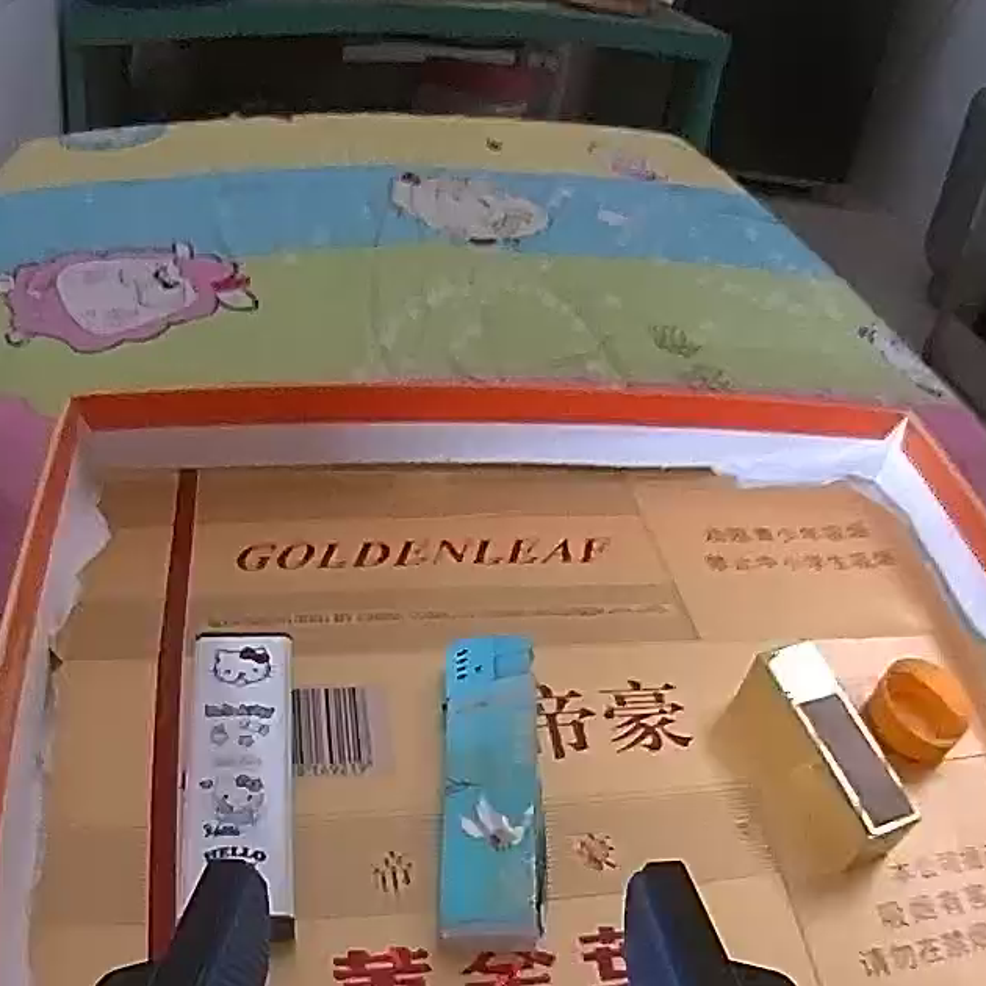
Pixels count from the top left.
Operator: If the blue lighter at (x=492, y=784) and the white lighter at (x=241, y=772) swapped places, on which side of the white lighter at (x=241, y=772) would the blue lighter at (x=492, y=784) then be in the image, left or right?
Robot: left
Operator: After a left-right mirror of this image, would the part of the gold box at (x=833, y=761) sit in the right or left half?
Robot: left
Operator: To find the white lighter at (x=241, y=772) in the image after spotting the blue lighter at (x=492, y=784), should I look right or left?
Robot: left
